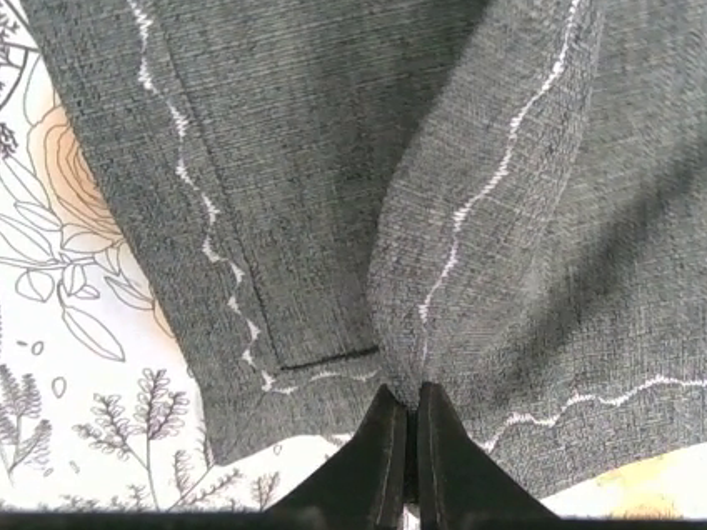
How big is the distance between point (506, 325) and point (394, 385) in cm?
5.4

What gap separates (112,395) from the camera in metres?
0.191

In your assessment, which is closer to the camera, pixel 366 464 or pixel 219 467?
pixel 366 464

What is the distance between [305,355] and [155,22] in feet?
0.300

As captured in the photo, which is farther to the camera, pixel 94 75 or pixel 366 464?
pixel 94 75

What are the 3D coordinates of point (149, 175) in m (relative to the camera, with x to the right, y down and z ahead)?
(-0.048, -0.021, 0.163)

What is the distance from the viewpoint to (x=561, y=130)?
0.153 meters

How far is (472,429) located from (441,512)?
0.120 metres

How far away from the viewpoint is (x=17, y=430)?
0.195 m

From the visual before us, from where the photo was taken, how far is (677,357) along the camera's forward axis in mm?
179

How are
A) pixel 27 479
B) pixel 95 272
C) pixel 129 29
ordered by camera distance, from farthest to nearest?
pixel 27 479 → pixel 95 272 → pixel 129 29

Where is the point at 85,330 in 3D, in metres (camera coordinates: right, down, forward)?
(-0.071, 0.018, 0.182)

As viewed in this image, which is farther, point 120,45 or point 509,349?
point 509,349

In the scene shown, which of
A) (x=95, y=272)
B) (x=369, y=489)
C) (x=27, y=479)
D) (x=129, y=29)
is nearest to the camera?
(x=369, y=489)

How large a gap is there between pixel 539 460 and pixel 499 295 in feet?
0.203

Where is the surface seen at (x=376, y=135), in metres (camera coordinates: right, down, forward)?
(0.006, -0.031, 0.163)

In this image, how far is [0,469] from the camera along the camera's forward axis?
20.0 cm

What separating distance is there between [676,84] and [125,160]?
0.443 ft

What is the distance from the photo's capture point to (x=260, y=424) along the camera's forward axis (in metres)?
0.194

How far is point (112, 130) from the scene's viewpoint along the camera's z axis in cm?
15.9

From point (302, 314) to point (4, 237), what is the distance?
0.247 feet

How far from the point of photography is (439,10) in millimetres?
151

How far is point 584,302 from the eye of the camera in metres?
0.178
